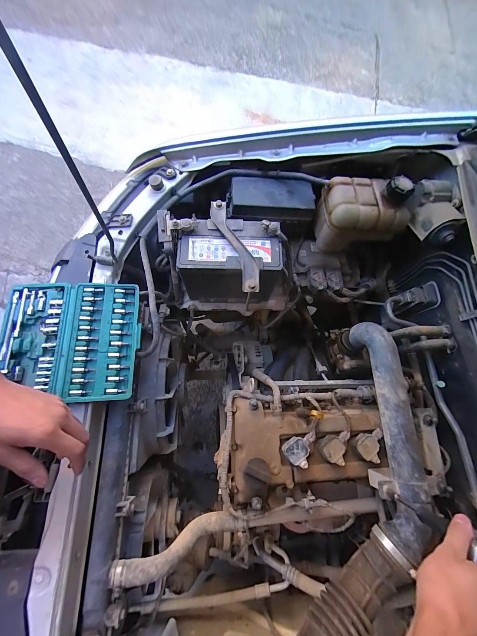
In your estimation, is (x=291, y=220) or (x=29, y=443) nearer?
(x=29, y=443)

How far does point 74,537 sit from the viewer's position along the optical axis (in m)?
0.414

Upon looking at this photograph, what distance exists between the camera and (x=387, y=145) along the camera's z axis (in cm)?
61.0

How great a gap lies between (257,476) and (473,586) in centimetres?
31.2

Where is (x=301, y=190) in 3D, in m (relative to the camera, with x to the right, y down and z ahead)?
(0.156, -0.317, 0.622)

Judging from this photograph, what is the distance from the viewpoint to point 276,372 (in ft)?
2.379

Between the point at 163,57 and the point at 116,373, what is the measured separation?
1.880 metres

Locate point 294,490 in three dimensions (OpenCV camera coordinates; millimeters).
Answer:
(134, 415, 603)

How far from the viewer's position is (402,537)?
1.467ft

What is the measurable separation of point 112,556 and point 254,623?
44.8 cm

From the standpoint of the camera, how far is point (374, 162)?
0.624m

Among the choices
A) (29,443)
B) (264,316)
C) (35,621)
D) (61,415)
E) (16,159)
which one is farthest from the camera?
(16,159)

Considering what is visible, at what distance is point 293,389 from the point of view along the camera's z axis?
609 millimetres

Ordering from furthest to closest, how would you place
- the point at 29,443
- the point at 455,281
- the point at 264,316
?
the point at 264,316 → the point at 455,281 → the point at 29,443

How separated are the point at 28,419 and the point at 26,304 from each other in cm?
29.7

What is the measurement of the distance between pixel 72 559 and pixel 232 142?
0.857 meters

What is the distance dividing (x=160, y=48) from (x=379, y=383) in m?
1.938

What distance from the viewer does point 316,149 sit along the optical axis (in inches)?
23.71

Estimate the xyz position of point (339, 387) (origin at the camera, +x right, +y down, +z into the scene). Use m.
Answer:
(0.259, 0.179, 0.645)

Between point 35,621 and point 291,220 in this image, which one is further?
point 291,220

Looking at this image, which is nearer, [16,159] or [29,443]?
[29,443]

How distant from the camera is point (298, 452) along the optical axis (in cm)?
52.3

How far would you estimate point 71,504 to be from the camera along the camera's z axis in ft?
1.387
